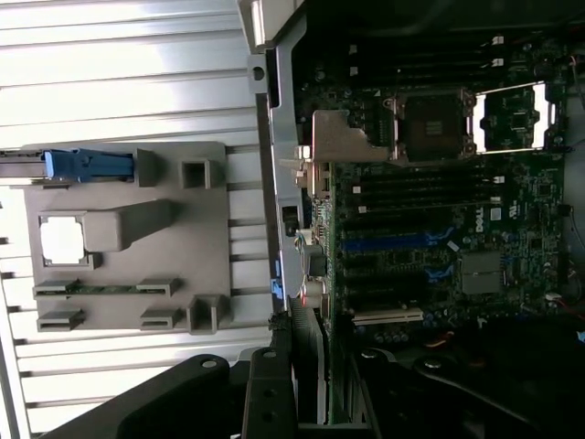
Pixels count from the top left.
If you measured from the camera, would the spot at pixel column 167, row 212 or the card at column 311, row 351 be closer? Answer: the card at column 311, row 351
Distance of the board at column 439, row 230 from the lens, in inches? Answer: approximately 15.2 inches
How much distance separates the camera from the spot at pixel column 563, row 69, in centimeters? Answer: approximately 36.8 centimeters
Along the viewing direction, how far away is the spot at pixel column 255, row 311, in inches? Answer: approximately 16.3 inches
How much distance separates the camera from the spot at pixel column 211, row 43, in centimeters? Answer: approximately 37.2 centimeters
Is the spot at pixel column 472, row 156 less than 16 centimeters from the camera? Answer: no
